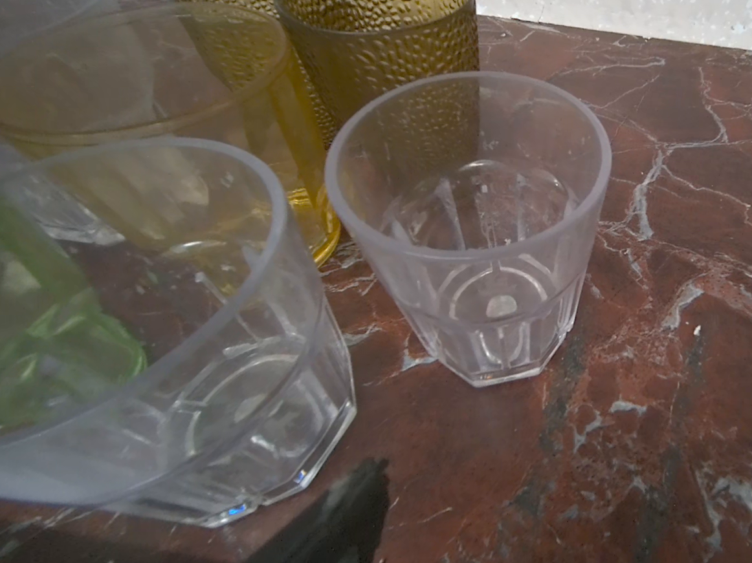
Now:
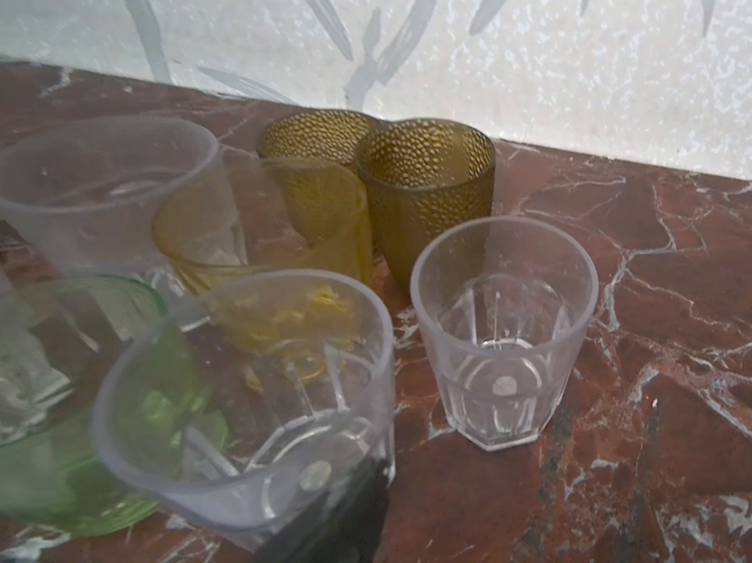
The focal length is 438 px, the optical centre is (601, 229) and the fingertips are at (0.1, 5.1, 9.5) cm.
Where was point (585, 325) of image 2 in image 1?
[597, 224]
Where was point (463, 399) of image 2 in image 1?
[428, 321]
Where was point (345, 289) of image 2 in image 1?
[241, 167]
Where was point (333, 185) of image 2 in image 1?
[249, 32]
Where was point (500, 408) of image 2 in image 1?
[486, 334]
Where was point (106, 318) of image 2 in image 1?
out of view
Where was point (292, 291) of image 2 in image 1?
[178, 171]
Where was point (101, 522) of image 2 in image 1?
out of view
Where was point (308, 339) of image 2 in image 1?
[219, 241]
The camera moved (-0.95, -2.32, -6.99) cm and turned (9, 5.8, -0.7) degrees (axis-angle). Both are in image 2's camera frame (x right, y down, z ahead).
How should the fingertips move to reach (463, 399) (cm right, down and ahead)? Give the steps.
In image 1: (428, 321)
Lens distortion: small
Without the rotation = (428, 321) rotated by (-9, -5.8, 0.7) degrees = (363, 400)
Disparity in x = 363 - 463 = -100 px
Pixels from centre = 363 - 601 = -238 px
Depth = (focal length × move right - pixels from centre × move ahead) / disparity = (438 × (-0.95) - (-238) × (-6.99)) / (-100) = (-416.1 - 1663.62) / (-100) = -2079.72 / (-100) = 20.8 cm
Right of the camera ≈ -6.6 cm
Down from the camera ≈ 7.5 cm
Offset = (right, down, depth) - fingertips = (-6.6, 7.5, 20.8) - (0.1, 5.1, 9.5) = (-6.7, 2.4, 11.3) cm
Between the fingers? no
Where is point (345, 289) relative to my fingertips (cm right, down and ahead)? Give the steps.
In image 1: (241, 167)
Lens distortion: small
Without the rotation = (241, 167) rotated by (-9, -5.8, 0.7) degrees = (165, 229)
Disparity in x = 165 - 345 = -180 px
Pixels from centre = 165 - 601 = -436 px
Depth = (focal length × move right - pixels from centre × move ahead) / disparity = (438 × (-0.95) - (-436) × (-6.99)) / (-180) = (-416.1 - 3047.64) / (-180) = -3463.74 / (-180) = 19.2 cm
Right of the camera = (x - centre x) × depth / focal length = (345 - 601) × 19.2 / 438 = -11.2 cm
Down from the camera = (y - centre y) × depth / focal length = (289 - 229) × 19.2 / 438 = 2.6 cm
Offset = (right, down, depth) - fingertips = (-11.2, 2.6, 19.2) - (0.1, 5.1, 9.5) = (-11.3, -2.5, 9.7) cm
Between the fingers? no
